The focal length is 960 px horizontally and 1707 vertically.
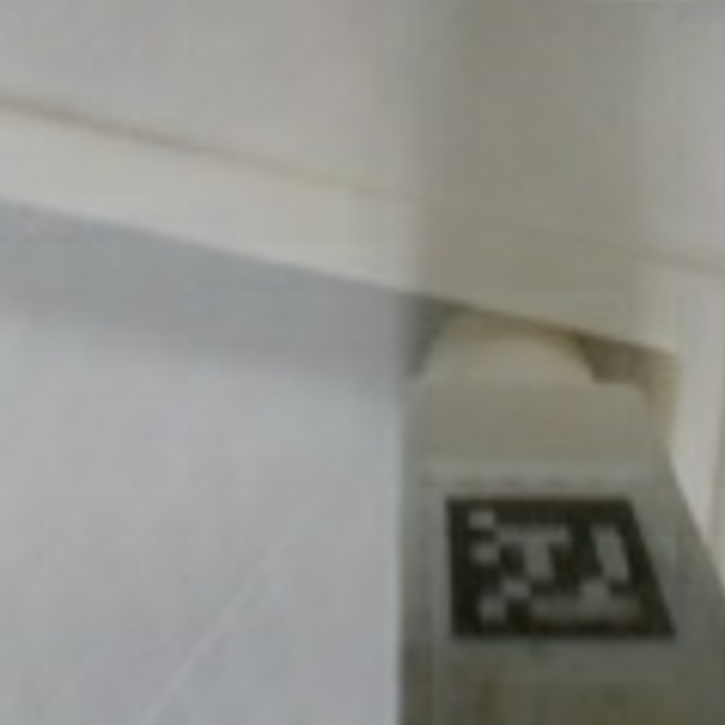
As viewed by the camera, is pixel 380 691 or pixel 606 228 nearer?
pixel 606 228

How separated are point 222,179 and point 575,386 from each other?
4.9cm

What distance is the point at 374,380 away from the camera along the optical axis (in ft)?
0.499

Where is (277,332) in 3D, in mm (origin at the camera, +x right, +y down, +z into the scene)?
(-13, -3, 152)

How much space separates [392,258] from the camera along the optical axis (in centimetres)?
12.4

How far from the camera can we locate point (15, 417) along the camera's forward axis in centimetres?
15.7

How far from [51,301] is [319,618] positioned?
0.162 ft

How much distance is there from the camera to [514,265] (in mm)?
123

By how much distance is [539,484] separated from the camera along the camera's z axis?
0.312 ft

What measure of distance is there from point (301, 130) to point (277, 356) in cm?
3.5

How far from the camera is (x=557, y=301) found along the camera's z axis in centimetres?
12.3

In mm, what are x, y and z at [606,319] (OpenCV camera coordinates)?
(32, -3, 123)

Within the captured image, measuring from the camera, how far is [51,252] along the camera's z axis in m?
0.153

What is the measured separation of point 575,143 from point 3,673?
0.104 meters

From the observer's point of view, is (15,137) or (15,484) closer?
(15,137)

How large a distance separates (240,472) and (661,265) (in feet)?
0.227

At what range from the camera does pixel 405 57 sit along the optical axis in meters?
0.120

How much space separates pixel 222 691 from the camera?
0.528 feet

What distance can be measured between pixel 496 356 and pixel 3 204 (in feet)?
0.249

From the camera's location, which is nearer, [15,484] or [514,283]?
[514,283]

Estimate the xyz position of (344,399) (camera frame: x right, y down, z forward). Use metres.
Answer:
(-0.003, 0.003, 0.153)
